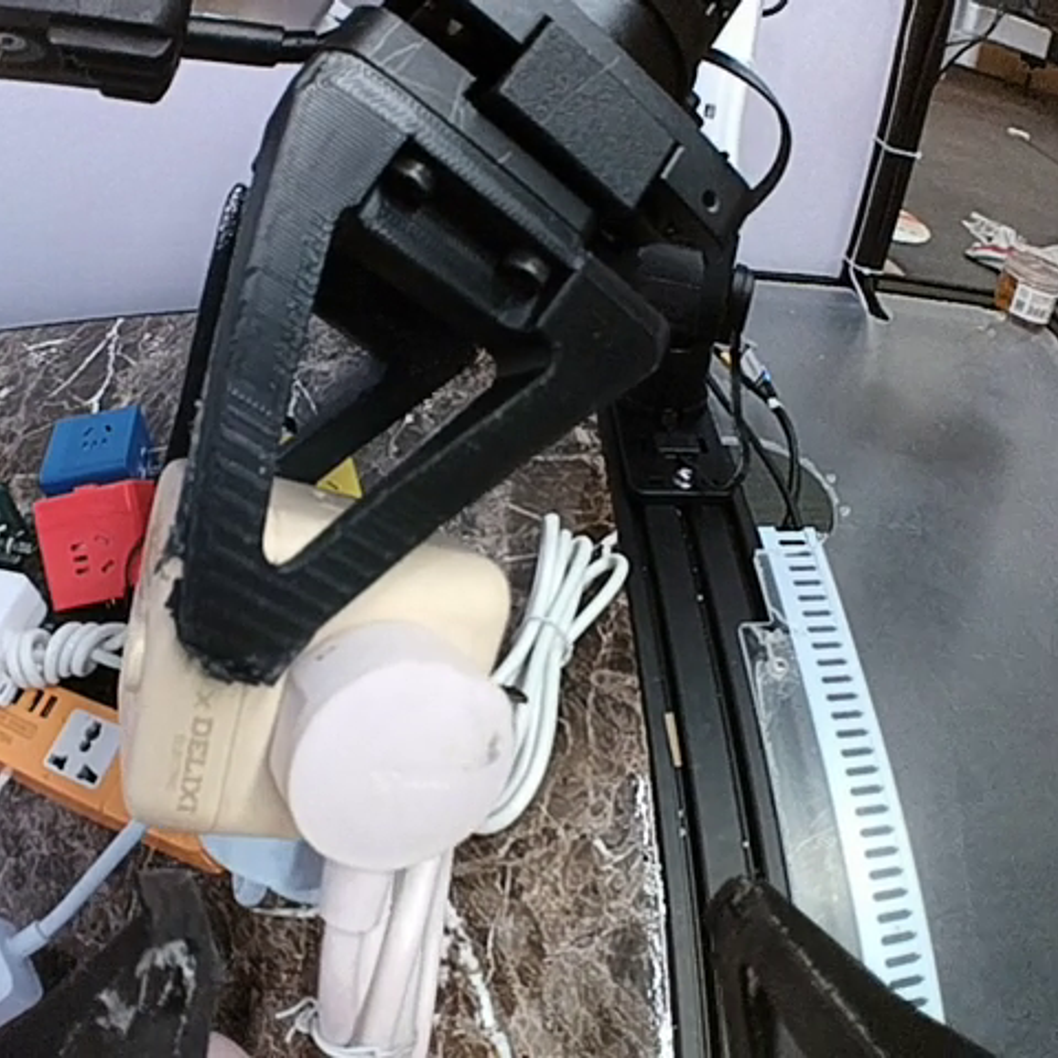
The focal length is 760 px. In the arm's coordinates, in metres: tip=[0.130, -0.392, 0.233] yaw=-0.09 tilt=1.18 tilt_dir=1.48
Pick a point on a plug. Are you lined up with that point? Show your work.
Plug: at (95, 450)
Going straight down, the gripper lands at: (473, 1052)
Offset right in the image: about -0.219 m
Offset up in the image: about 0.293 m
Image right, in the arm's axes = (cos(yaw), sin(yaw)) = (cos(-0.09), sin(-0.09)) = (0.996, -0.090)
Image up, in the arm's axes = (-sin(yaw), cos(yaw)) = (0.090, 0.996)
Move = offset right * image right + offset up * image up = -0.219 * (0.996, -0.090) + 0.293 * (0.090, 0.996) = (-0.192, 0.312) m
New position = tip + move = (0.130, -0.392) + (-0.192, 0.312) = (-0.062, -0.080) m
Length of the move = sqrt((-0.192)^2 + 0.312^2) = 0.366 m
Lined up (within 0.02 m)? 0.366 >= 0.02, so no
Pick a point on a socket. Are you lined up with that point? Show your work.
Socket: at (42, 737)
Going straight down, the gripper lands at: (473, 1052)
Offset right in the image: about -0.205 m
Offset up in the image: about 0.123 m
Image right, in the arm's axes = (cos(yaw), sin(yaw)) = (cos(-0.09), sin(-0.09)) = (0.996, -0.090)
Image up, in the arm's axes = (-sin(yaw), cos(yaw)) = (0.090, 0.996)
Move = offset right * image right + offset up * image up = -0.205 * (0.996, -0.090) + 0.123 * (0.090, 0.996) = (-0.193, 0.141) m
New position = tip + move = (0.130, -0.392) + (-0.193, 0.141) = (-0.063, -0.251) m
Length of the move = sqrt((-0.193)^2 + 0.141^2) = 0.239 m
Lined up (within 0.02 m)? 0.239 >= 0.02, so no
